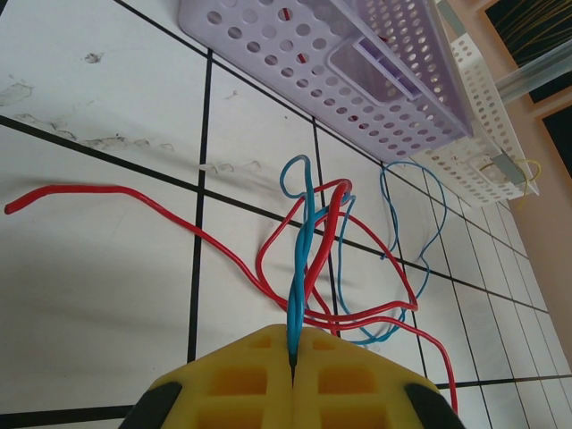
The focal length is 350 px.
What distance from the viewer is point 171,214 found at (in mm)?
165

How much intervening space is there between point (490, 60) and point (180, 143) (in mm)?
817

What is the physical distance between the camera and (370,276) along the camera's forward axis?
266mm

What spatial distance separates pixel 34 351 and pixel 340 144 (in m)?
0.26

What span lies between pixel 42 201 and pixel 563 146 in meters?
0.90

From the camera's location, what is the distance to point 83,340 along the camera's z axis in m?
0.12

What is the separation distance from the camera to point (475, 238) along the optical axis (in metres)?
0.48

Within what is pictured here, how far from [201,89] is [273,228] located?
0.09 meters

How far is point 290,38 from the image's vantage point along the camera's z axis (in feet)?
0.72

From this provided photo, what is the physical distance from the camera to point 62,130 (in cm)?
14.6

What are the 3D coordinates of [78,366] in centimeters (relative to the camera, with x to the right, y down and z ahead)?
(-7.1, 5.2, 12.0)

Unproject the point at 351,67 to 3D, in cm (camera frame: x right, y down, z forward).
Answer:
(4.6, -10.1, 23.9)

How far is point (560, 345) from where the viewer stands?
0.59 m

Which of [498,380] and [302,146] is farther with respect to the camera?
[498,380]

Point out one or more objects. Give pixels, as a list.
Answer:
- twisted blue cable (302,241)

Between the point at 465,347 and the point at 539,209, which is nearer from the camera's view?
the point at 465,347

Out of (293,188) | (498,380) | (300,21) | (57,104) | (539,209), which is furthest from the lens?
(539,209)

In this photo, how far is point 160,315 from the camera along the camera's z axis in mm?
146
